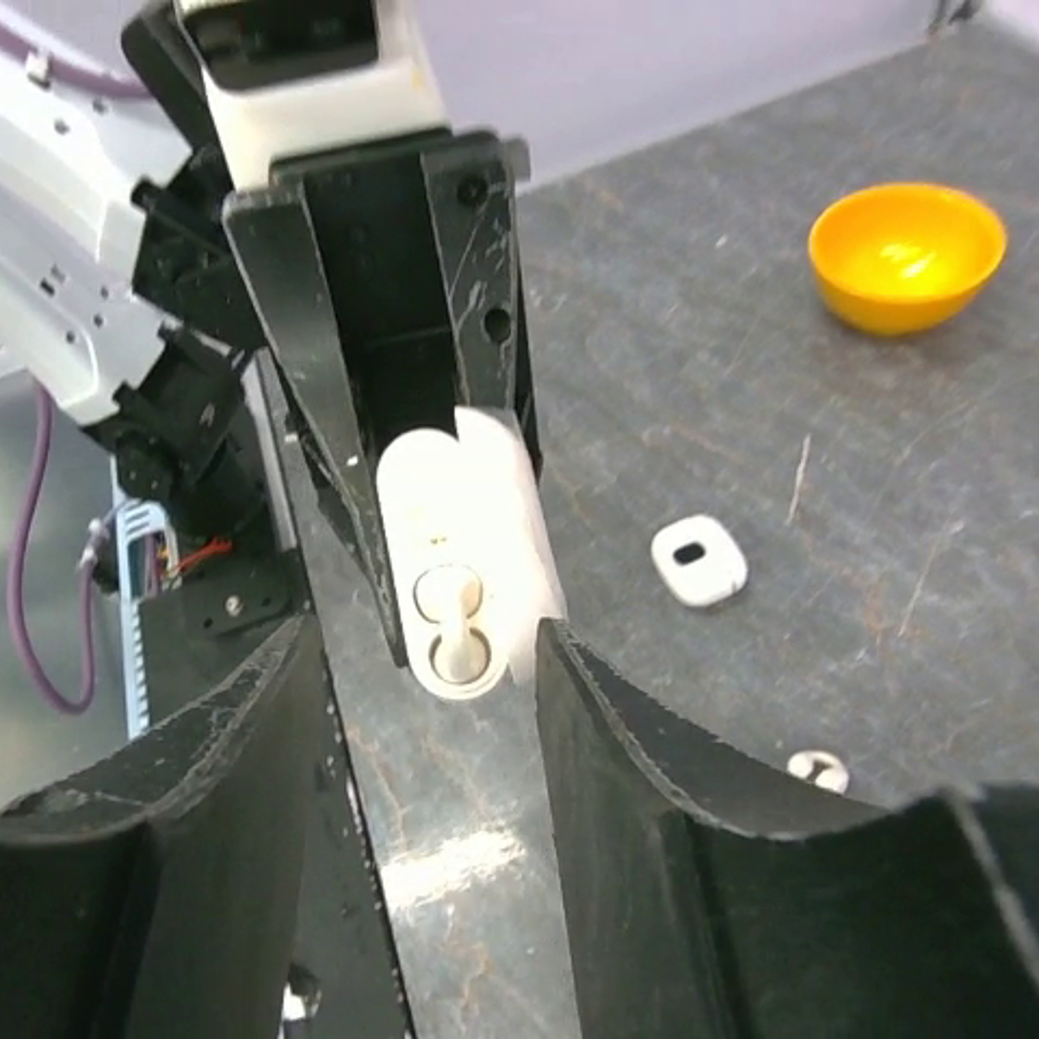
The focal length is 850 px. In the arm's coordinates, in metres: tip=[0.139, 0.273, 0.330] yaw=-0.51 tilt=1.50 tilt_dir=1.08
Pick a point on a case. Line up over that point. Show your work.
Case: pixel (466, 509)
Spot straight below the gripper: (575, 953)
Gap right in the picture ≈ 0.003 m
Gap up in the picture ≈ 0.051 m
Picture right, in the arm's axes = (cos(yaw), sin(yaw)) = (cos(-0.51), sin(-0.51)) = (0.873, -0.488)
Picture up, in the arm's axes = (-sin(yaw), cos(yaw)) = (0.488, 0.873)
Move = gap right × picture right + gap up × picture up = 0.003 × (0.873, -0.488) + 0.051 × (0.488, 0.873) = (0.028, 0.043) m
Goal = tip + move = (0.139, 0.273) + (0.028, 0.043) = (0.167, 0.316) m
Length of the move = √(0.028² + 0.043²) = 0.051 m
Lined up to begin with (within 0.02 m)? 0.051 ≥ 0.02, so no
